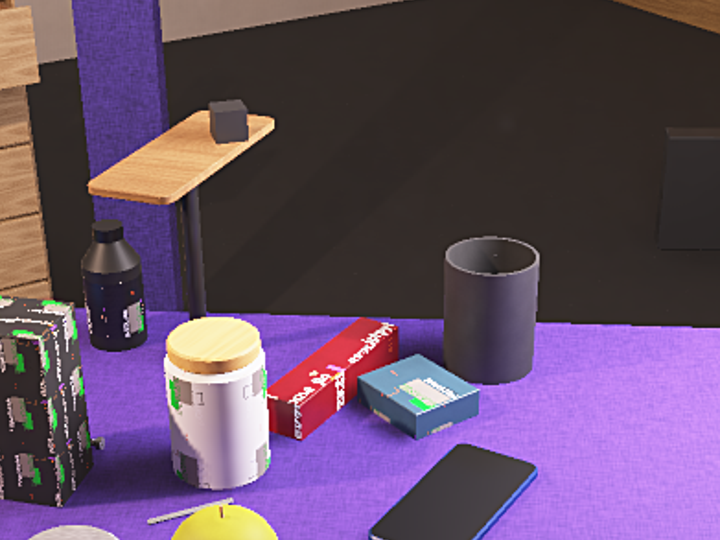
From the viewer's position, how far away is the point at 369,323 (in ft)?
4.299

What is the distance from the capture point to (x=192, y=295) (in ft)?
4.241

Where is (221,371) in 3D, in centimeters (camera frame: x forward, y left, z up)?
(106.9, 10.9, -8.0)

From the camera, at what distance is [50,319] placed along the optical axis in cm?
105.9

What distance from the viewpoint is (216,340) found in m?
1.093

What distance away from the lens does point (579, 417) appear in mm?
1223

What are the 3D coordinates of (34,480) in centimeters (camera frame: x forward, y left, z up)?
(109.0, 26.5, -17.1)

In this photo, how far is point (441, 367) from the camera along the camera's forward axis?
1252 mm

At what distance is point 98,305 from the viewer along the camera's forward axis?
1.321 m

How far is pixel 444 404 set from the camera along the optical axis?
3.917 feet

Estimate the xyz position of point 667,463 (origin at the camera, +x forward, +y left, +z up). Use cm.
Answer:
(115.4, -25.7, -16.2)

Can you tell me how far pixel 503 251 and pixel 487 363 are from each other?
112 millimetres

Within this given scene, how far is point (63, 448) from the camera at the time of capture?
1089mm
